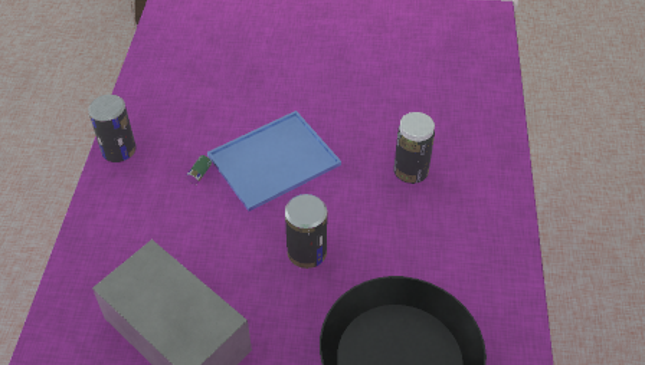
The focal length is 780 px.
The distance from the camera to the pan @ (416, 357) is 3.9 feet.
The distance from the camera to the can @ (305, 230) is 4.0 feet.
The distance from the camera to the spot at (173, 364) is 3.6 feet.
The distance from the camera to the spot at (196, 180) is 4.6 feet.
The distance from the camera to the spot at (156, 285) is 3.8 feet.
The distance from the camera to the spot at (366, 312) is 4.1 feet.
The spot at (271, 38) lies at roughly 5.4 feet from the camera.
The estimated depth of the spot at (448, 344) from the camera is 4.0 feet.
